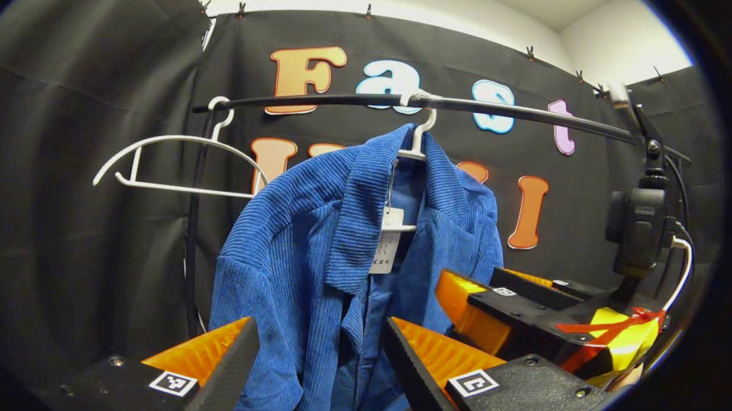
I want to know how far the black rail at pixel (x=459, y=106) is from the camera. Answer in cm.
29.8
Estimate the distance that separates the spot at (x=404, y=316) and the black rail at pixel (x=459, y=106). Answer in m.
0.306
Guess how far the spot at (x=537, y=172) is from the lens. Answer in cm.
84.2
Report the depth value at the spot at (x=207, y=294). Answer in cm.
83.0
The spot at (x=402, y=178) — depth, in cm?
32.4
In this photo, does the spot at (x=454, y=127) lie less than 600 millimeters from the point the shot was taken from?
No.
